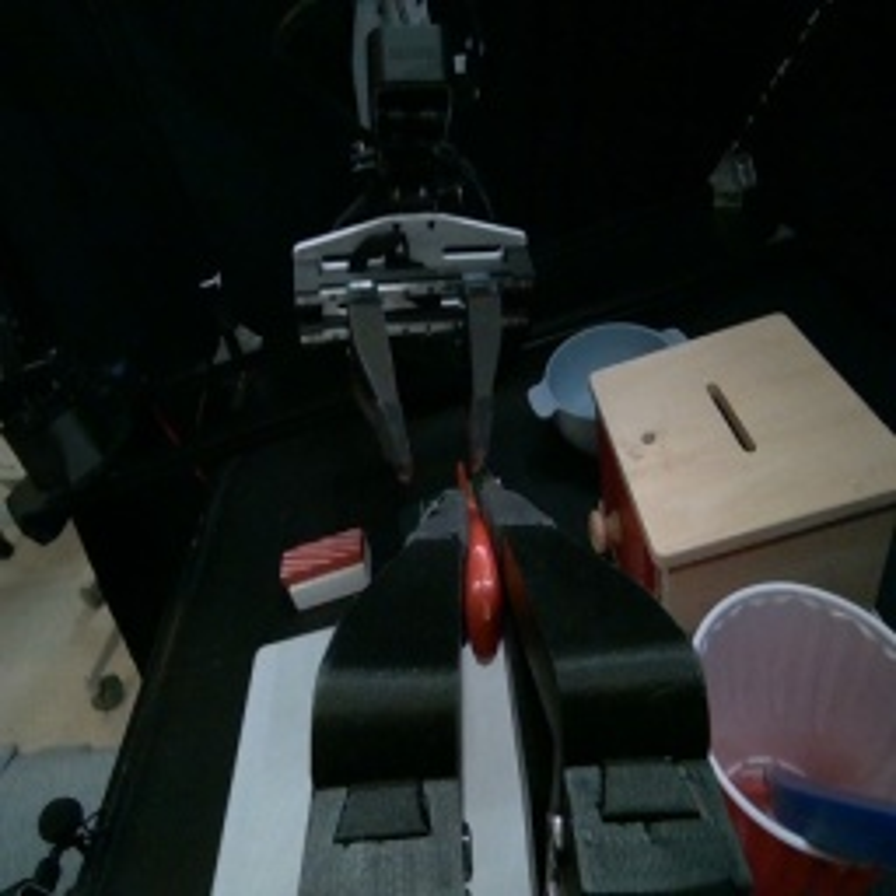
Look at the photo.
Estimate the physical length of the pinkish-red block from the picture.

approximately 8.3 centimeters

